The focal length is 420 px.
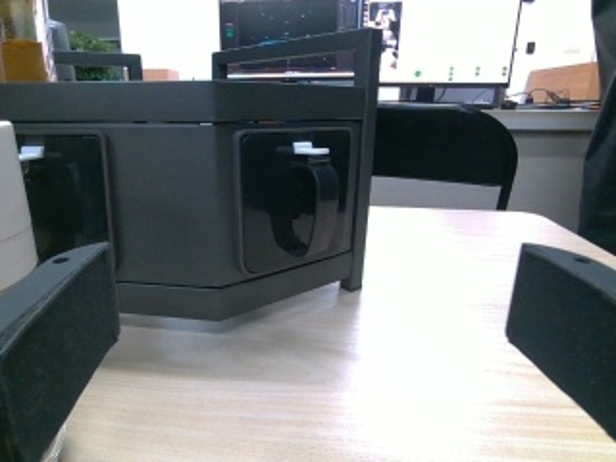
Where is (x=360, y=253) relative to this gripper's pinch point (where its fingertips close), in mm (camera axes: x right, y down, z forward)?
(33, 7, 152)

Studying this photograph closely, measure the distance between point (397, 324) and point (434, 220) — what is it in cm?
24.7

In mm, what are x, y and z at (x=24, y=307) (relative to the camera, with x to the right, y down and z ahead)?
(-44, 12, 61)

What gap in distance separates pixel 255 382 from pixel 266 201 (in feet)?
0.271

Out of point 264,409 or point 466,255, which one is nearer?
point 264,409

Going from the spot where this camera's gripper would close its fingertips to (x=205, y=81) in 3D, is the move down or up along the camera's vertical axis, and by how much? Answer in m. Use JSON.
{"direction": "up", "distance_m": 0.069}

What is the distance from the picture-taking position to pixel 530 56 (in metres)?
3.365

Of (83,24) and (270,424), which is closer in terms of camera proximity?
(270,424)

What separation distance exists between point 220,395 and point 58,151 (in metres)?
0.132

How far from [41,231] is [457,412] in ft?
0.636

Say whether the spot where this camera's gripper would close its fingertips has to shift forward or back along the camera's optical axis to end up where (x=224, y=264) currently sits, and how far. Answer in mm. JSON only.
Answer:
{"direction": "forward", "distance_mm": 82}

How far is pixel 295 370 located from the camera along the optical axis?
187 millimetres

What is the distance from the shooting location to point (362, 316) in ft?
0.787

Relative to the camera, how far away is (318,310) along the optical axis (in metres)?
0.244

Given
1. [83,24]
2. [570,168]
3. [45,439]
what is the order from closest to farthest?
1. [45,439]
2. [570,168]
3. [83,24]

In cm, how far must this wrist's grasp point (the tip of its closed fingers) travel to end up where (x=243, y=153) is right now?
8.9

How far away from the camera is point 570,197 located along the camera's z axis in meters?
1.559

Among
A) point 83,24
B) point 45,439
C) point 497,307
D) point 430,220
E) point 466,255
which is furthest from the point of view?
point 83,24

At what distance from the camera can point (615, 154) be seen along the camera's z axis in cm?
125.1

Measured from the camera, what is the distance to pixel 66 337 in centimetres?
6.8

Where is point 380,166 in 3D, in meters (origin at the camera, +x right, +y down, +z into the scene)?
(0.174, -0.159, 1.052)

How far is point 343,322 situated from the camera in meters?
0.232

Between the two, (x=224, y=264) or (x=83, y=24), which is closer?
(x=224, y=264)

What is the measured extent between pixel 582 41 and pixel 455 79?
6.806ft

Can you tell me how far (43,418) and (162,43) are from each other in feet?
13.742

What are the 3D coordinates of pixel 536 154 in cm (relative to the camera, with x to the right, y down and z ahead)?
(79.7, -26.8, 154.0)

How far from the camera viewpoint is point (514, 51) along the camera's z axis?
170.9cm
